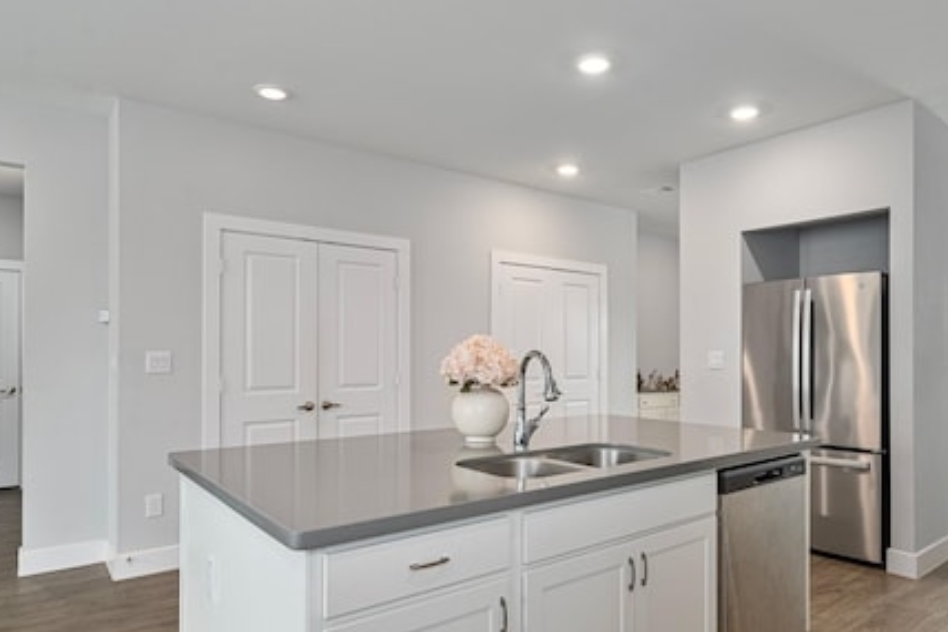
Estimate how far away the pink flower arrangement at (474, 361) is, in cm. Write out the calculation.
Edge pixels: (441, 362), (518, 363)
Physical span ≈ 29.1 cm
Span in the image = sqrt((518 - 441)^2 + (363 - 362)^2) = 77 px
Focal length ≈ 650 px
Distance from the camera = focal length * physical span / span in the image = 650 * 29.1 / 77 = 245.6 cm
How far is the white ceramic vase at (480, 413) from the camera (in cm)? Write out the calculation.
Edge pixels: (480, 386), (480, 448)
Physical span ≈ 23.2 cm
Span in the image = 448 - 386 = 62 px
Distance from the camera = focal length * physical span / span in the image = 650 * 23.2 / 62 = 243.2 cm
